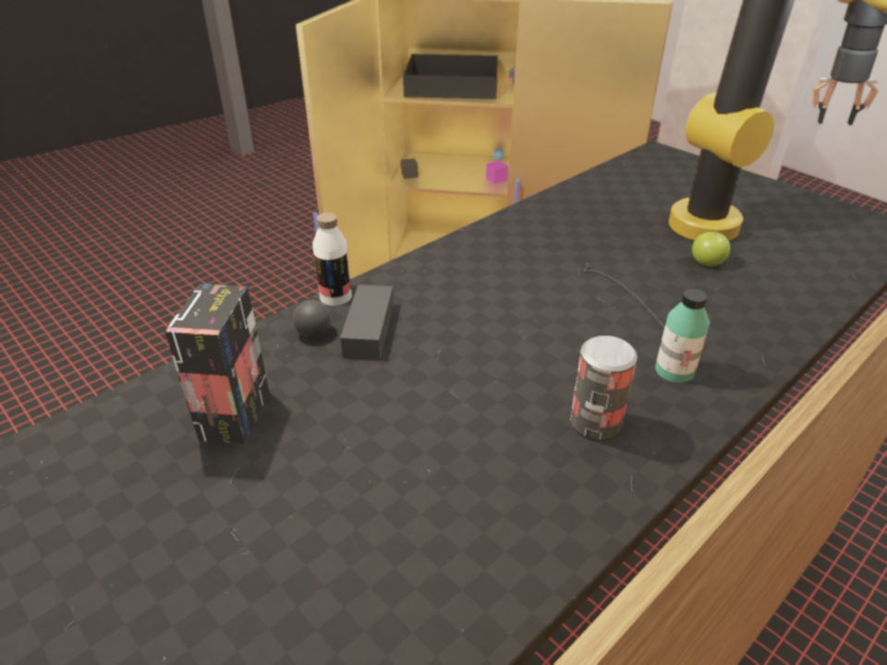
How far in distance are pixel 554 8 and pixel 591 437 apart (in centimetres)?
131.5

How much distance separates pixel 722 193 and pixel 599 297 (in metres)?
0.34

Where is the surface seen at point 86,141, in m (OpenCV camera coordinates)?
(-2.050, -1.095, 3.882)

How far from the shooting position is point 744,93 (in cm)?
112.4

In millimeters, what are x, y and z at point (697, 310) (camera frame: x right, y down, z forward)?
(335, -29, 892)

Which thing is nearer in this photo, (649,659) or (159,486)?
(649,659)

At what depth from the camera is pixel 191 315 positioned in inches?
30.70

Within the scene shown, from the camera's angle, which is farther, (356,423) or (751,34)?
(751,34)

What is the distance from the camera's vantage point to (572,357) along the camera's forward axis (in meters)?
0.99

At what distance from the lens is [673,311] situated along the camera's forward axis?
0.92 meters

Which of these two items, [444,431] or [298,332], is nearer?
[444,431]

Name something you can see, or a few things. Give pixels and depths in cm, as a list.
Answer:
- block (367, 322): 100.1 cm

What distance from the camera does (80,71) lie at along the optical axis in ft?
12.12

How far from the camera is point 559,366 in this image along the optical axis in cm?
97.9

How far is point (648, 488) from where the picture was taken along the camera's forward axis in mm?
800

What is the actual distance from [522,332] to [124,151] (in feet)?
11.53

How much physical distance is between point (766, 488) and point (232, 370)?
58.6 cm

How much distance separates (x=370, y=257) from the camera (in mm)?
2139
